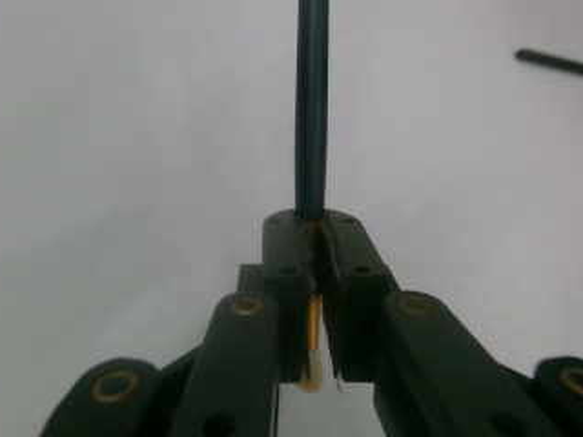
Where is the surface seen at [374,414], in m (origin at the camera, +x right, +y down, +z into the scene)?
(0.031, 0.074, 0.150)

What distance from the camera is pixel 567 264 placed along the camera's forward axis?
0.638 feet

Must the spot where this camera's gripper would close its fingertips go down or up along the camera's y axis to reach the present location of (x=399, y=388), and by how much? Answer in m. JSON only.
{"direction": "down", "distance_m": 0.021}

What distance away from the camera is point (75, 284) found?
129mm

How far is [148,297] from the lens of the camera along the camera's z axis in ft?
0.444

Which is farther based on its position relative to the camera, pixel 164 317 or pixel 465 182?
pixel 465 182

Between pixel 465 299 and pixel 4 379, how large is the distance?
0.174 m

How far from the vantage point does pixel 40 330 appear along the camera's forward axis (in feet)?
0.405

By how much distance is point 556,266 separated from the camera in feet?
0.631

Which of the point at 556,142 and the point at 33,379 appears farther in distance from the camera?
the point at 556,142

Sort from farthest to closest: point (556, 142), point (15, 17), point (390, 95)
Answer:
point (556, 142) → point (390, 95) → point (15, 17)

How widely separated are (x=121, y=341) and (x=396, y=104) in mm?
153

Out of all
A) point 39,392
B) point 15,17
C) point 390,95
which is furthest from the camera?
point 390,95

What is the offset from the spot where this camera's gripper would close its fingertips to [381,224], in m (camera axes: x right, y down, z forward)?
(0.034, -0.005, 0.056)

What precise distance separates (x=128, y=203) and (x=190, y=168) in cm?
2.6

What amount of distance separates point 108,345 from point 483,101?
0.663 ft

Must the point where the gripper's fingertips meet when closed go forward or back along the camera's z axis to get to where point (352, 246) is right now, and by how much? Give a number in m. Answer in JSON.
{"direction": "back", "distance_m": 0.028}

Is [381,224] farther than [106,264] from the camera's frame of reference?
Yes

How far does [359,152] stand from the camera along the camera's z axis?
17.5cm

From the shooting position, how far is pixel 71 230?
0.437 feet

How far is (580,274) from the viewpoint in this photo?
0.641ft

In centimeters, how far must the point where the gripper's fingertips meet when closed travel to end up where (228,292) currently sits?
4.5

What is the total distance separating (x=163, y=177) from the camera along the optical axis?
14.7 cm

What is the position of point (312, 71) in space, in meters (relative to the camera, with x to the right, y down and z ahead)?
(0.004, -0.029, 0.078)

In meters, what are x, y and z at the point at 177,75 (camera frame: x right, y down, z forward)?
(-0.046, -0.058, 0.158)

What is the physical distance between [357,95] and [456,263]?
0.284ft

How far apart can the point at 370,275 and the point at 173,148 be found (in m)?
0.103
